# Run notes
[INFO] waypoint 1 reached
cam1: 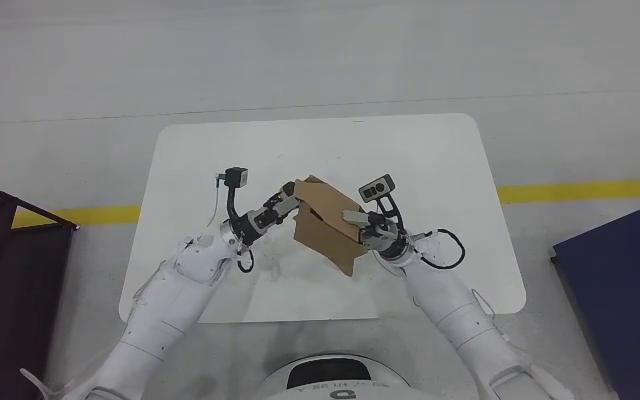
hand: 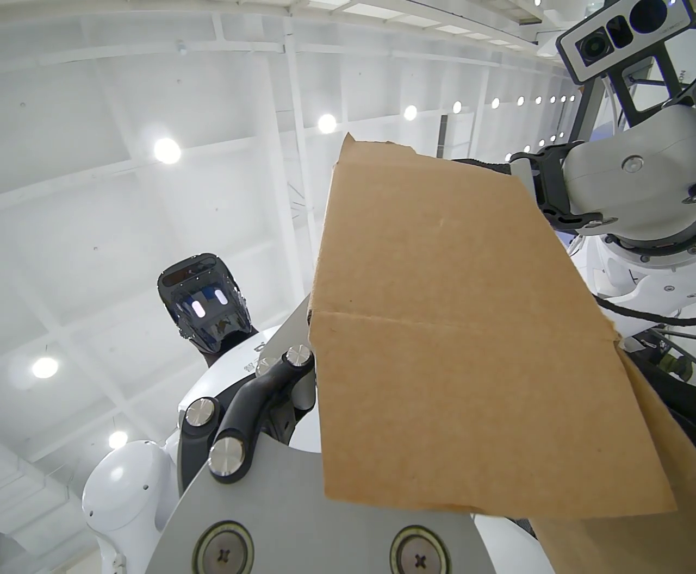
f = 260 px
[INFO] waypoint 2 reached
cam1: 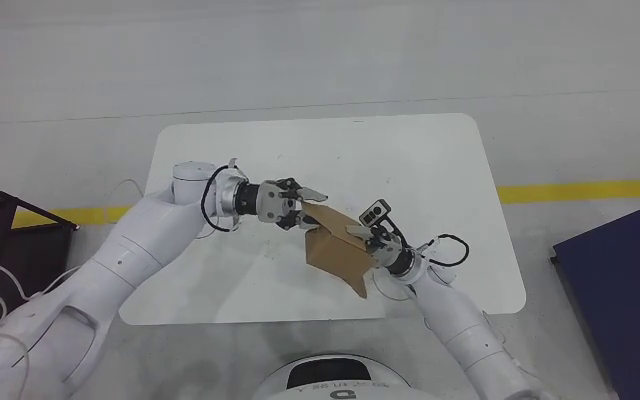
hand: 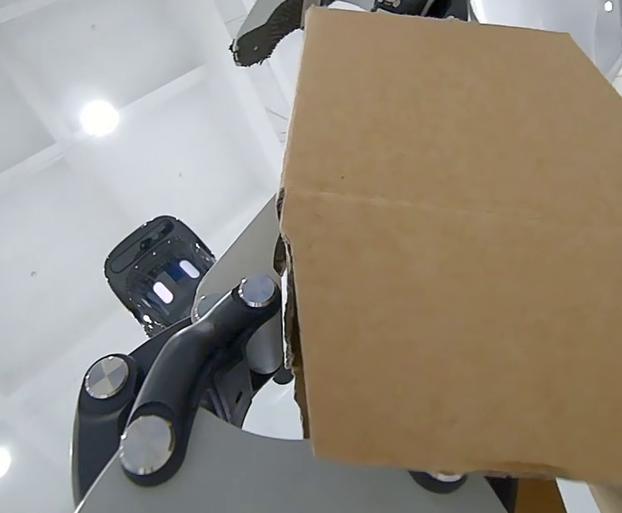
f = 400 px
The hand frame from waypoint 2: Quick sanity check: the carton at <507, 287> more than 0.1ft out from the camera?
yes
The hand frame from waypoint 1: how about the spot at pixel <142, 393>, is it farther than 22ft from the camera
no
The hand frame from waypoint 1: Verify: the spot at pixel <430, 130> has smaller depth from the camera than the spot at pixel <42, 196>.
no
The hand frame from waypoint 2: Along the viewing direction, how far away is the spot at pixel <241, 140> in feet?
approx. 12ft
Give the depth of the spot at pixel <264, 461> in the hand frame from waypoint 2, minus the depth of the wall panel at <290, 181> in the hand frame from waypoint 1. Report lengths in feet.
-10ft
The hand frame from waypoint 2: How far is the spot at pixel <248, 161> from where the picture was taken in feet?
approx. 12ft
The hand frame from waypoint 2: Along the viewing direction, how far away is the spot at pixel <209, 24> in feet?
approx. 10ft
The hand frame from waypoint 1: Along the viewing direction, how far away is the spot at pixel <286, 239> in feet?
approx. 11ft
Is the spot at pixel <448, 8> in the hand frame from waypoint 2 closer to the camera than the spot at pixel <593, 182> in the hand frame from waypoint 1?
no
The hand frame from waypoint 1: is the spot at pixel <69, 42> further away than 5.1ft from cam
yes
